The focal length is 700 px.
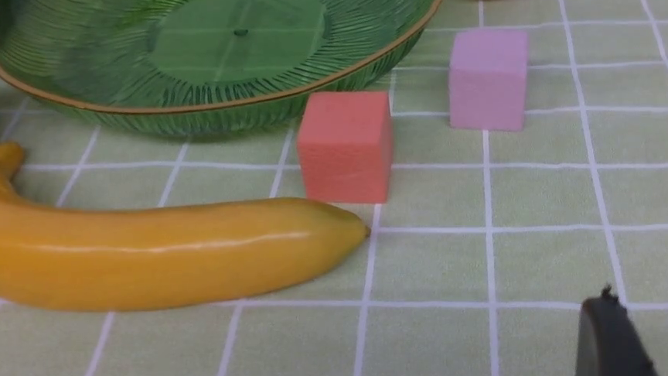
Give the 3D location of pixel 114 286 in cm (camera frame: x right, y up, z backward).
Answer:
(-7.9, -3.6, -26.8)

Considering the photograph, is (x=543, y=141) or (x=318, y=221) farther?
(x=543, y=141)

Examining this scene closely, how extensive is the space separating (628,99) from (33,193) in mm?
287

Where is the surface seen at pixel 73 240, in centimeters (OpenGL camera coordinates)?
(-9.4, -1.9, -26.8)

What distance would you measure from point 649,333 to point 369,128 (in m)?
0.132

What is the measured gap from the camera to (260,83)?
374mm

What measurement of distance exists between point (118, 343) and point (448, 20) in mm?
251

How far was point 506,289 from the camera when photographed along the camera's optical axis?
0.265m

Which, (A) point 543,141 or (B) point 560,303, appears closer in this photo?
(B) point 560,303

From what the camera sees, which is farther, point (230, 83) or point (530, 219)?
point (230, 83)

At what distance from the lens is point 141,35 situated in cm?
41.3

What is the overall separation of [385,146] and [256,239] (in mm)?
70

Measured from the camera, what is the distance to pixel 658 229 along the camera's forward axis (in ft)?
0.897

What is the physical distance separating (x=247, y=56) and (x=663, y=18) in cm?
23.3

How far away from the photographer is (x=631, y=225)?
27.7 cm

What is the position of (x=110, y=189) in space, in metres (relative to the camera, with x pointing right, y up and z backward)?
(-0.103, 0.000, -0.339)

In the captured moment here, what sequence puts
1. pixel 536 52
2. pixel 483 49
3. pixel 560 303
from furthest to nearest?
1. pixel 536 52
2. pixel 483 49
3. pixel 560 303

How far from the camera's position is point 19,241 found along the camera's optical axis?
271 mm

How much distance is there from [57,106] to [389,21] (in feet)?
0.570

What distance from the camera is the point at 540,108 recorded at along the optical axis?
0.337 meters

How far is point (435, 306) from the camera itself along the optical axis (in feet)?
0.867

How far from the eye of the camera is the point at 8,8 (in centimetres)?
37.1

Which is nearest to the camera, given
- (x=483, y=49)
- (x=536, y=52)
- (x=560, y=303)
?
(x=560, y=303)
